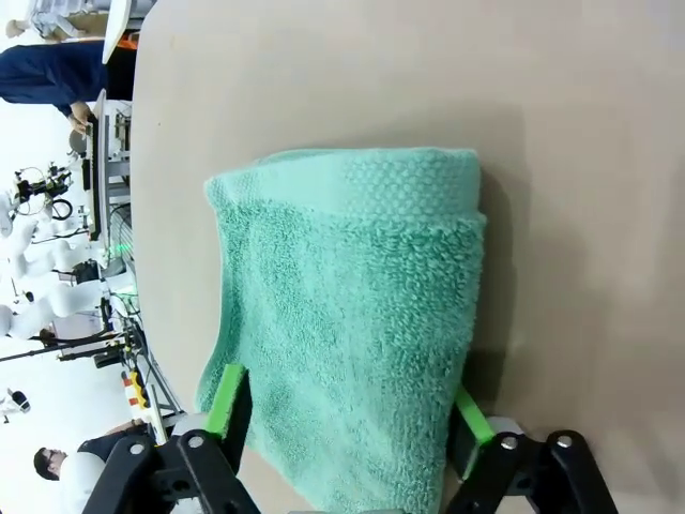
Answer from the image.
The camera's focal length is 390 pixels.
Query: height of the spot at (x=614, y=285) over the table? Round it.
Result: ~0 centimeters
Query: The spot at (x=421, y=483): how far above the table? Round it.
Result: ~3 centimeters
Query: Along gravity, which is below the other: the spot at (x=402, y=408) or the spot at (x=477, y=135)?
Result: the spot at (x=477, y=135)
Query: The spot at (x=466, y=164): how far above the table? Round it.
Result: ~2 centimeters
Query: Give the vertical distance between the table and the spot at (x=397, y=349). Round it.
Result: ~4 centimeters
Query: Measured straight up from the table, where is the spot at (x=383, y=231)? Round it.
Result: ~4 centimeters
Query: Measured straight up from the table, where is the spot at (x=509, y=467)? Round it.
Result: ~4 centimeters
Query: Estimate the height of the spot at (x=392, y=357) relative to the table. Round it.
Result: ~4 centimeters
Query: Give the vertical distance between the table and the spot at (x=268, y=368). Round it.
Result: ~3 centimeters
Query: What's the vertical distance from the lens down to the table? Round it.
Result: ~11 centimeters
